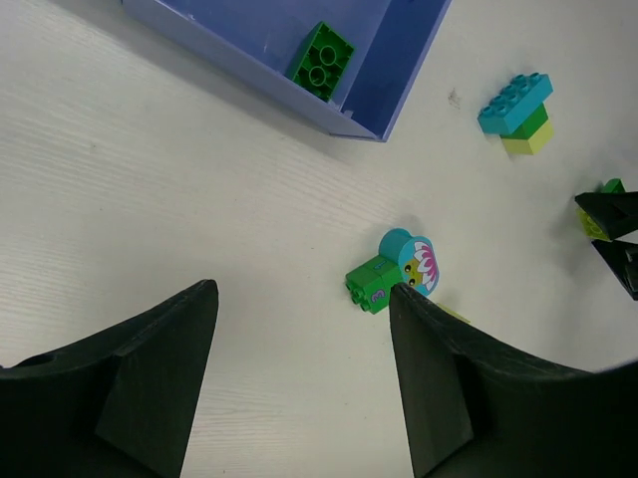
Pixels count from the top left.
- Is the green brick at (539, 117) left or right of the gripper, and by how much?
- right 21.5 cm
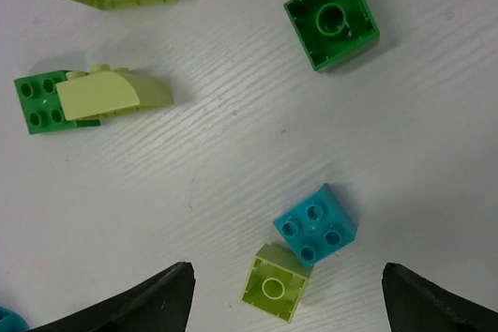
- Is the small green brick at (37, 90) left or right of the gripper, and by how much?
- left 14.2 cm
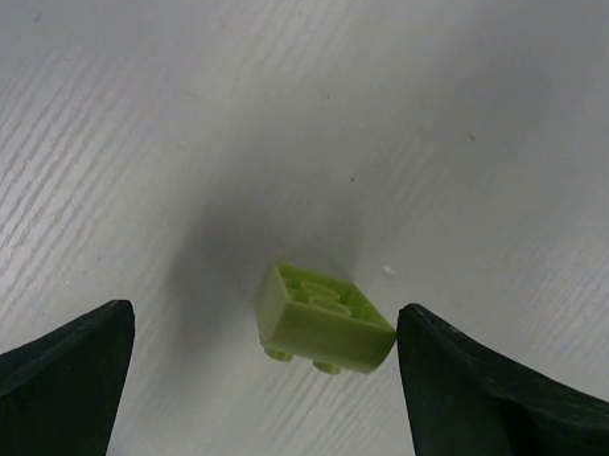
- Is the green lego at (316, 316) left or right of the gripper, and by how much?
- right 1.5 cm
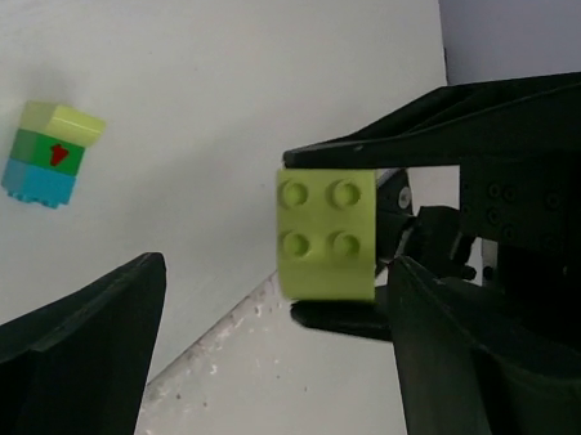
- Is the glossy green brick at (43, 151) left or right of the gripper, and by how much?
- left 14.3 cm
